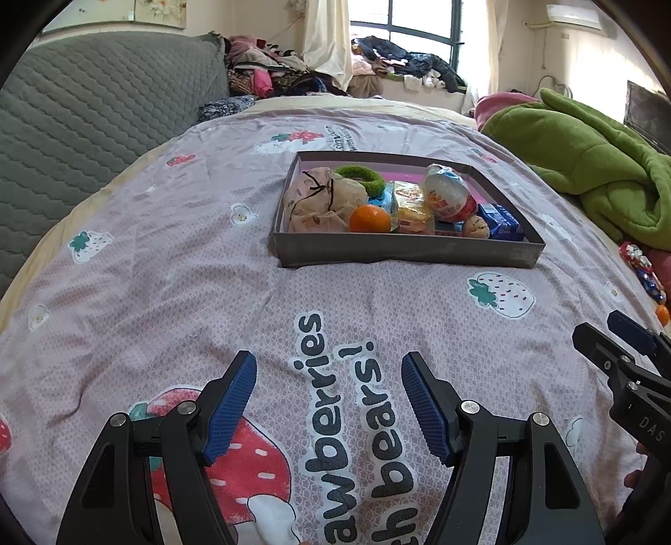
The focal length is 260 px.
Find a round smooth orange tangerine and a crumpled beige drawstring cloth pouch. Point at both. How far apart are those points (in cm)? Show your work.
Round smooth orange tangerine: at (370, 219), depth ≈ 22.7 cm
Crumpled beige drawstring cloth pouch: at (319, 199), depth ≈ 24.0 cm
Difference in the image plane ≈ 5.2 cm
Depth difference = 24.0 - 22.7 = 1.3 cm
Straight-line distance = sqrt(difference in the image plane^2 + depth difference^2) = sqrt(5.2^2 + 1.3^2) = 5.4 cm
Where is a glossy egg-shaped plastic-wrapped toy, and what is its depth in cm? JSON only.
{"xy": [447, 193], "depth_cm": 22.9}
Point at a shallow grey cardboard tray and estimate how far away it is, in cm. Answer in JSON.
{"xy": [407, 252], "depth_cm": 22.6}
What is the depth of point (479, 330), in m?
0.172
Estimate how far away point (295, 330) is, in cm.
17.9
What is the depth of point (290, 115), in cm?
67.5
